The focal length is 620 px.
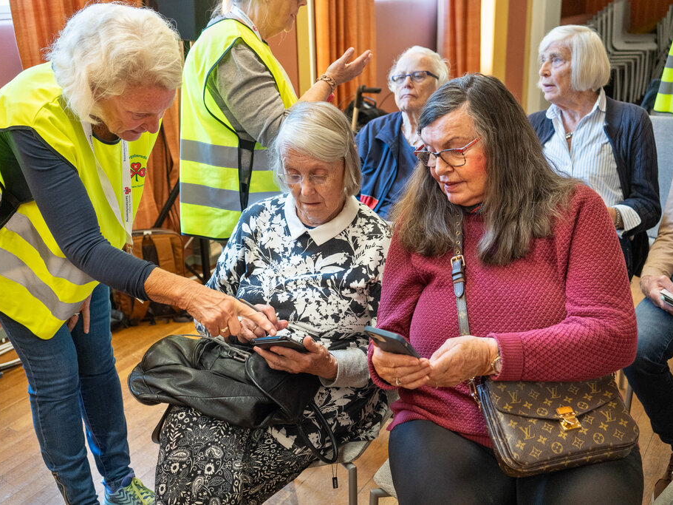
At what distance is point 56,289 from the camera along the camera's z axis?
157 centimetres

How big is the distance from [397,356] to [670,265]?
4.10ft

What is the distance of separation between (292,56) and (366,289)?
2769mm

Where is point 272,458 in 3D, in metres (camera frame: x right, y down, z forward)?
(-0.16, 0.50, 1.52)

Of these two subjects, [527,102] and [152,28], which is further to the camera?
[527,102]

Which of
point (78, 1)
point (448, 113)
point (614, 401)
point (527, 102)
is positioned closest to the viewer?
point (614, 401)

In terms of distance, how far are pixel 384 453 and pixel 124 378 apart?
4.21 feet

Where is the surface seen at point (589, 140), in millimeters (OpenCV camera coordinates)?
(1031, -455, 2542)

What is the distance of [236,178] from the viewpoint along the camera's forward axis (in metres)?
2.10

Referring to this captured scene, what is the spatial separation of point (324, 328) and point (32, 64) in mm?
2173

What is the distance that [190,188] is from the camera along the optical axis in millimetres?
2153

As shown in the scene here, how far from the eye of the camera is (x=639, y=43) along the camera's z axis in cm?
662

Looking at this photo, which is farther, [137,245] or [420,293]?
[137,245]

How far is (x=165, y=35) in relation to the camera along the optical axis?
1.41m

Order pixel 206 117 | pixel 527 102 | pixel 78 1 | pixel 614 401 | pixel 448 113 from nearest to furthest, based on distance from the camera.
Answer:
pixel 614 401
pixel 448 113
pixel 206 117
pixel 78 1
pixel 527 102

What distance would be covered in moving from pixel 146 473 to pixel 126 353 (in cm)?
100

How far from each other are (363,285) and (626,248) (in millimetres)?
1337

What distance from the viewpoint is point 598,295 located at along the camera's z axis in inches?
53.4

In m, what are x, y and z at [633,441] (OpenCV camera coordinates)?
(0.60, 0.38, 1.26)

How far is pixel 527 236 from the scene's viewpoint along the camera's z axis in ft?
4.72

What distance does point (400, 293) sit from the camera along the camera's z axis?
1555mm

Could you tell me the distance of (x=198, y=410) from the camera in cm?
151
